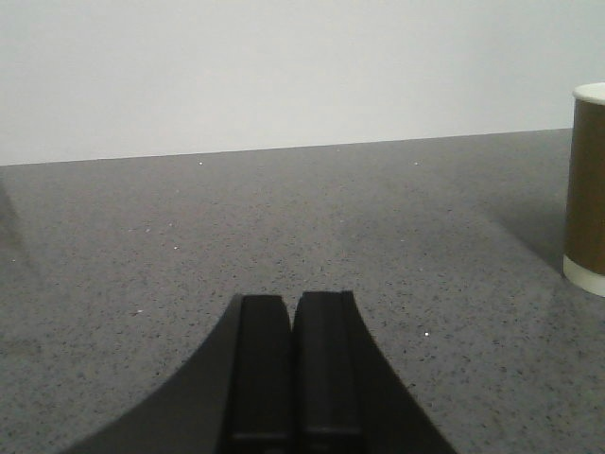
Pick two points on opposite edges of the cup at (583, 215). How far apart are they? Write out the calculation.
Physical size ≈ 13.7 cm
Edge pixels: (583, 85), (583, 288)
Size in the image = 288 - 85 = 203 px
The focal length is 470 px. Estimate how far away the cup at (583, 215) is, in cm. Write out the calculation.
Depth = focal length × physical size / size in the image = 470 × 13.7 / 203 = 31.7 cm
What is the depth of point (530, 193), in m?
0.490
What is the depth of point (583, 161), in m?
0.304
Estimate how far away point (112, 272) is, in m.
0.371
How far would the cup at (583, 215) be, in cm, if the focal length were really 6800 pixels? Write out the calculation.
Depth = focal length × physical size / size in the image = 6800 × 13.7 / 203 = 458.9 cm
